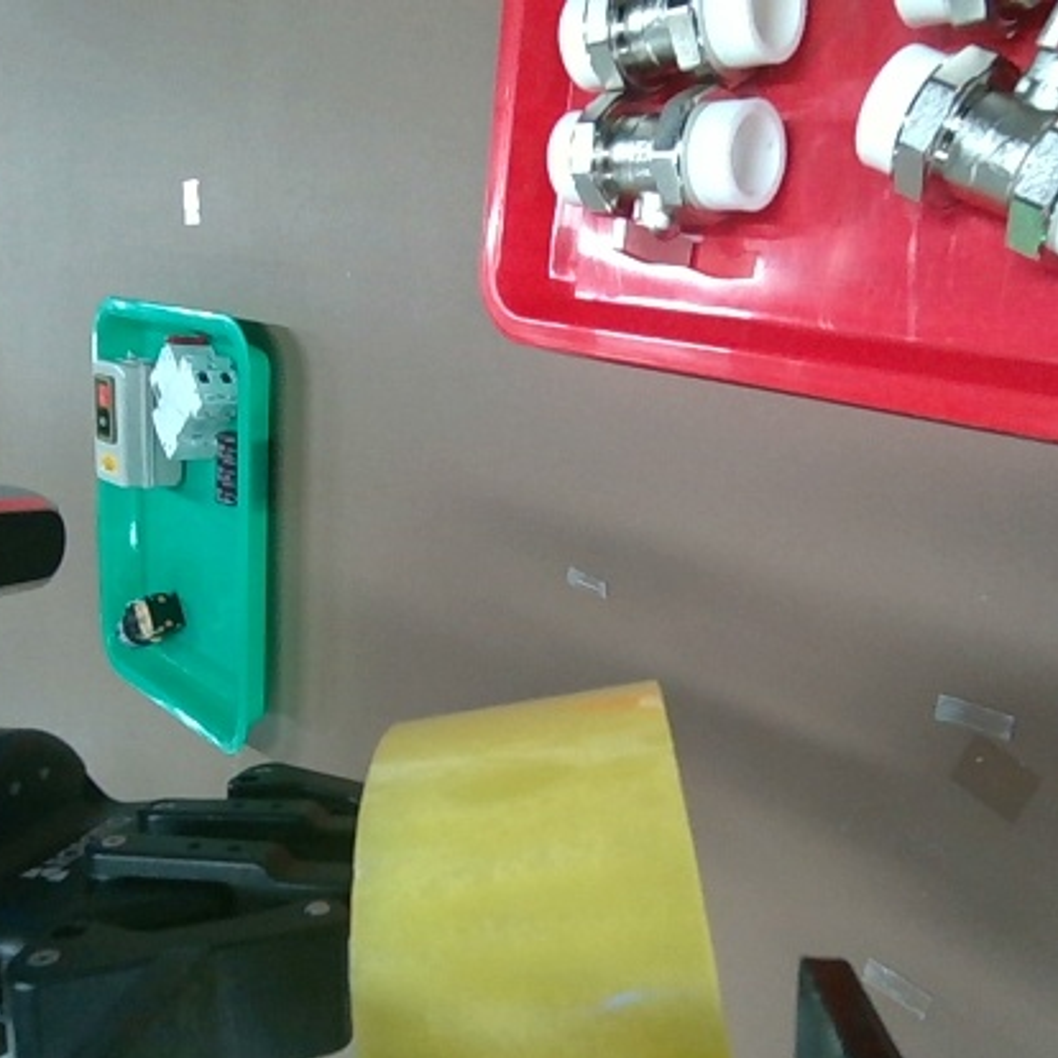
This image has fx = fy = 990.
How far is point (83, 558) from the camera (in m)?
1.00
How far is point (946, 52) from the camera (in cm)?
34.2
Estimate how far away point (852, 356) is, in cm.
38.6
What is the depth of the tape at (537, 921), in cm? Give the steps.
Physical span: about 5.7 cm
Edge pixels: (353, 993), (713, 953)
Span in pixels = sqrt((713 - 353)^2 + (993 - 953)^2) = 362 px
Distance = focal length * physical span / span in pixels = 990 * 5.7 / 362 = 15.6 cm
